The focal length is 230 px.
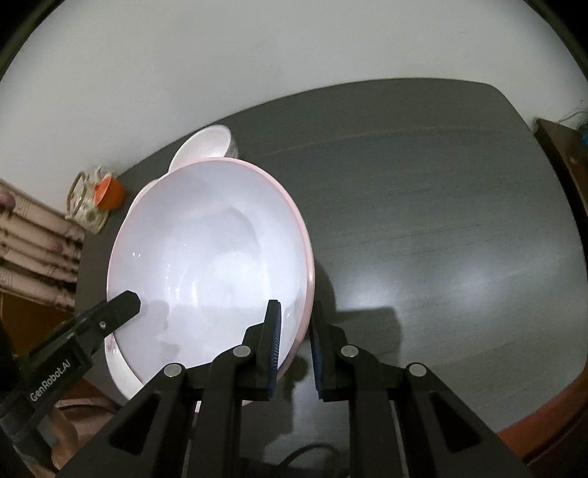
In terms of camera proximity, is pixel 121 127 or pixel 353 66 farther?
pixel 121 127

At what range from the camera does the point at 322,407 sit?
0.189 metres

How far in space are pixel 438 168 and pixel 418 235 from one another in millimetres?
99

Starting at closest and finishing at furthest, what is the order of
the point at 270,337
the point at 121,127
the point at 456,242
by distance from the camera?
the point at 270,337 < the point at 456,242 < the point at 121,127

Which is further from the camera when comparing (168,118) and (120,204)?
(120,204)

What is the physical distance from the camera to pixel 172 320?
0.487 feet

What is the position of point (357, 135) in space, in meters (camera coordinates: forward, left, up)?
(0.275, -0.086, 0.156)

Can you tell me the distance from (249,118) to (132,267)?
0.328 metres

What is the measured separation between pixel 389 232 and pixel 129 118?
529 millimetres

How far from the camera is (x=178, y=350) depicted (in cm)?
13.6

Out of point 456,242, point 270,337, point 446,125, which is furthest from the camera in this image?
point 446,125

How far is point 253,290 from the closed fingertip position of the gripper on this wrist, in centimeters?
4.1

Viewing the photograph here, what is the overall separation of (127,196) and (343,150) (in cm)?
47.8

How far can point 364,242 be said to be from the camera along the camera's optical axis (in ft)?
0.759

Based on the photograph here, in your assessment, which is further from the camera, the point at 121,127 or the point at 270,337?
the point at 121,127

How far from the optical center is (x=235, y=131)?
351mm

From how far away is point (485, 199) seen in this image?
0.652ft

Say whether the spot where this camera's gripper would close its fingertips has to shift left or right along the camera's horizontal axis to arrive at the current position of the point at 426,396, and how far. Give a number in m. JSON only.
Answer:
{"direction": "right", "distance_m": 0.039}

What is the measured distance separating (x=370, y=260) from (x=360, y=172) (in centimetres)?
10.9

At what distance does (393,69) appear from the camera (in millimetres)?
276

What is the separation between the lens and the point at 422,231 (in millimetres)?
215

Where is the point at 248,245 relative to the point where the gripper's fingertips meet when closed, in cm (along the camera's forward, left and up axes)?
(2.8, 3.3, 4.0)

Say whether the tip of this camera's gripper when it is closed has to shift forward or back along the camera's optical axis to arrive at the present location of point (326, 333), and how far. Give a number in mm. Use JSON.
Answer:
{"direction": "back", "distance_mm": 45}

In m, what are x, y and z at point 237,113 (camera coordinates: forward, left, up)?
(0.370, 0.108, 0.262)

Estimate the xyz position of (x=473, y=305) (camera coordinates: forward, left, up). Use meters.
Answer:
(0.176, -0.184, -0.056)

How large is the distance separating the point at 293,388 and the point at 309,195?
0.713 feet

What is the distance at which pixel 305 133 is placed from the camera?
302 millimetres
